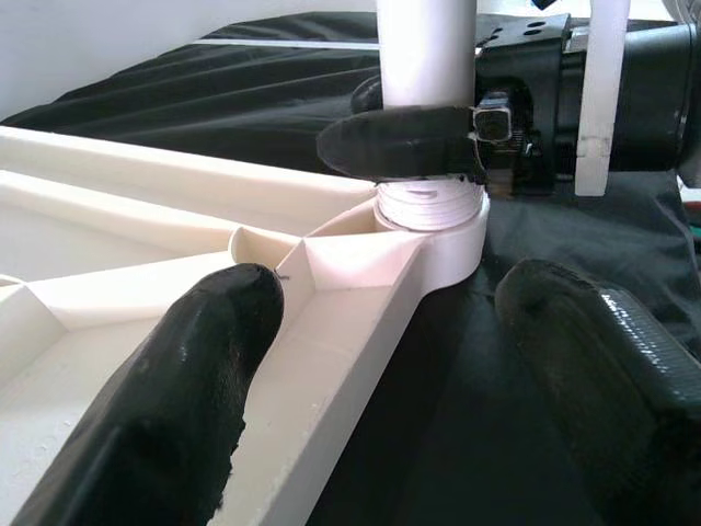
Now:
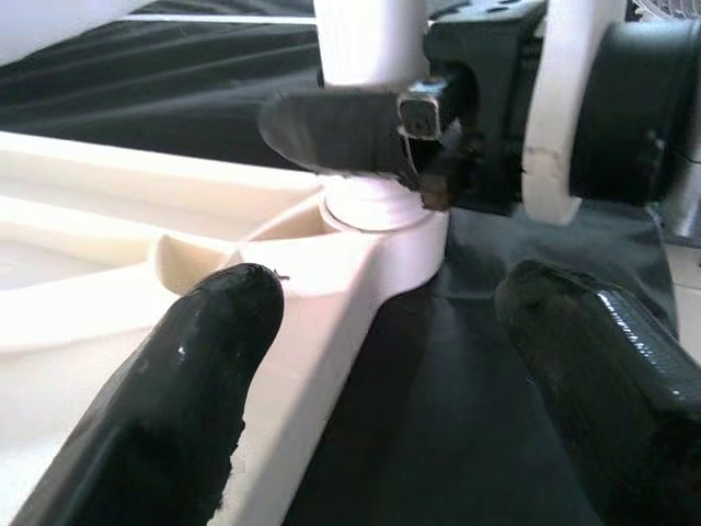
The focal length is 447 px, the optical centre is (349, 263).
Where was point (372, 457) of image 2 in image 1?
[411, 425]
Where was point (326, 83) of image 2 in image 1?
[386, 105]
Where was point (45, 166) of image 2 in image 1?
[137, 169]
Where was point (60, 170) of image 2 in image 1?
[150, 173]
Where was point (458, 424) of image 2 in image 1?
[489, 403]
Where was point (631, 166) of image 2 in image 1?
moved
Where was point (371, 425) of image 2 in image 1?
[411, 399]
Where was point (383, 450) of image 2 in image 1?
[421, 420]
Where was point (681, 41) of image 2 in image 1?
moved
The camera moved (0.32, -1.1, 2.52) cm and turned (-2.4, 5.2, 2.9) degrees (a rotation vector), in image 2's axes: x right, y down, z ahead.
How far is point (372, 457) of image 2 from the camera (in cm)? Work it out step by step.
Match in image 1: (411, 425)
Lens distortion: small
Without the rotation = (411, 425) rotated by (2.4, -5.2, -2.9) degrees = (377, 401)
Parallax in y = 401 - 457 = -56 px
Pixels from centre = 401 - 263 = 138 px
Depth = (focal length * move down - pixels from centre * move ahead) / parallax = (447 * (-1.1) - 138 * 2.52) / (-56) = (-491.7 - 347.76) / (-56) = -839.46 / (-56) = 15.0 cm
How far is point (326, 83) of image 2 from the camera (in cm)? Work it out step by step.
Match in image 1: (386, 105)
Lens distortion: small
Without the rotation = (386, 105) rotated by (2.4, -5.2, -2.9) degrees = (337, 83)
Parallax in x = 337 - 326 = 11 px
Pixels from centre = 337 - 349 = -12 px
Depth = (focal length * move right - pixels from centre * move ahead) / parallax = (447 * 0.32 - (-12) * 2.52) / 11 = (143.04 - (-30.24)) / 11 = 173.28 / 11 = 15.8 cm
